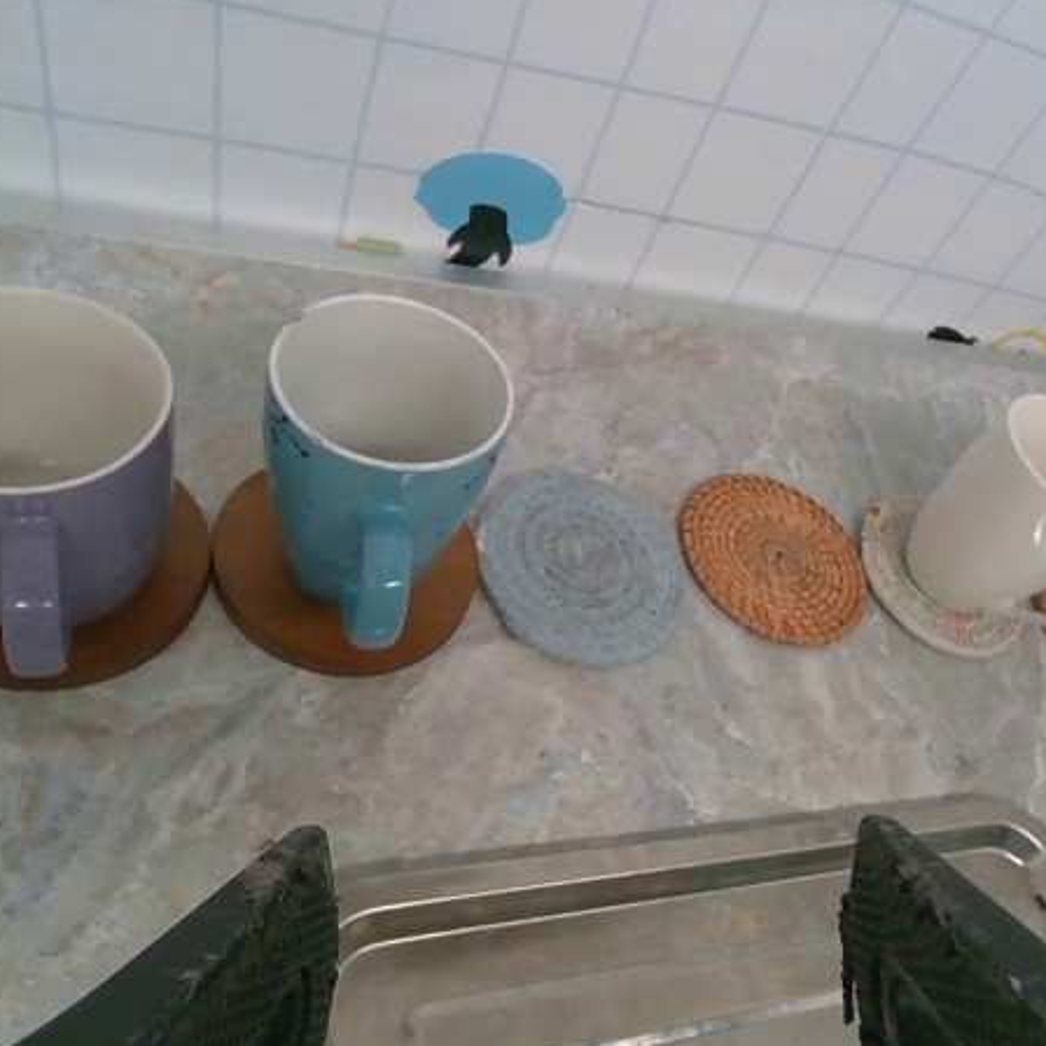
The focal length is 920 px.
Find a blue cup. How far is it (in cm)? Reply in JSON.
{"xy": [386, 393], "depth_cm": 34.6}
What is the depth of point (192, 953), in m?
0.07
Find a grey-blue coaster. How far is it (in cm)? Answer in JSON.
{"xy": [584, 568], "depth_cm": 42.8}
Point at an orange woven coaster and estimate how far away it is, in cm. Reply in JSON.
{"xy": [771, 556], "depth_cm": 47.6}
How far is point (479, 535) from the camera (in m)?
0.42
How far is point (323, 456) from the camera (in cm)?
28.2
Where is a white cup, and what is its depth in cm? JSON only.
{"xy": [1044, 491], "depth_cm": 41.0}
